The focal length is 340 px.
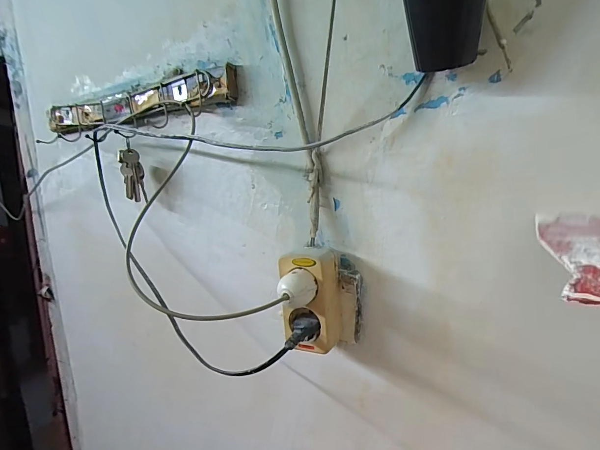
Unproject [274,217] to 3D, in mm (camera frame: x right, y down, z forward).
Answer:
(-33, -10, 439)

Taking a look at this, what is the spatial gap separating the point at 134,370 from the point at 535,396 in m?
0.639

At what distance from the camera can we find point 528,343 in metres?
0.321

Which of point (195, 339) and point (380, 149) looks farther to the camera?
point (195, 339)

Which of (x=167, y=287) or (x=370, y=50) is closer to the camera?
(x=370, y=50)

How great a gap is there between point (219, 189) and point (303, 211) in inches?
5.29

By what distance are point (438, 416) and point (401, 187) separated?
25.3 centimetres

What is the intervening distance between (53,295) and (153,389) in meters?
0.352

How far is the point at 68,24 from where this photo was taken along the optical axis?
58.5 cm

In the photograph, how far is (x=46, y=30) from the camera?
2.043 feet

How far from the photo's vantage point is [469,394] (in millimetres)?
353

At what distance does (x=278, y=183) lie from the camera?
1.410 ft

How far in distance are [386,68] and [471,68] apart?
7.7 centimetres

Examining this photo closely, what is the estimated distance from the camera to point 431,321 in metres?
0.363

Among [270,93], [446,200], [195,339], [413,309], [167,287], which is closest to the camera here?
[446,200]

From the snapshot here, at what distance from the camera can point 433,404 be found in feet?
1.235

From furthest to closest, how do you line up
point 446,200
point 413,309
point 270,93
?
point 270,93 > point 413,309 > point 446,200

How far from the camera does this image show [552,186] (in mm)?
297

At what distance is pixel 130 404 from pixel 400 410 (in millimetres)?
548

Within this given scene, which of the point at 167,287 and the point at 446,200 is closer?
the point at 446,200

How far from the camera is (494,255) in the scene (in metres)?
0.325

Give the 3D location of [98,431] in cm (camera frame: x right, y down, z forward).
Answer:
(-42.7, 43.7, 73.0)

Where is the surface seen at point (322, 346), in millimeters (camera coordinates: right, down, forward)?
(24, 129, 365)
